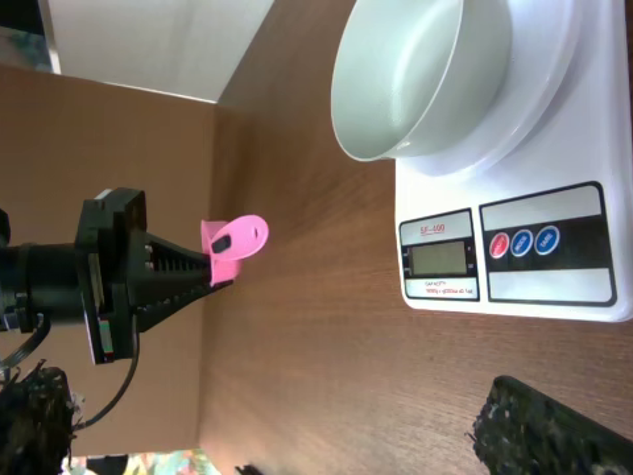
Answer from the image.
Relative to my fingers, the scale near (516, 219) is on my right.
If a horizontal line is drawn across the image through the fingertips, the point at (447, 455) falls below it.
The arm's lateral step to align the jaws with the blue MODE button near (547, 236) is 13.0cm right.
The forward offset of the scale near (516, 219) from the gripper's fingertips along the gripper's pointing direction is 13.8cm.
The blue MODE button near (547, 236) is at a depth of 20.9cm.
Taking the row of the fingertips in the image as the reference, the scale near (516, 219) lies above it.
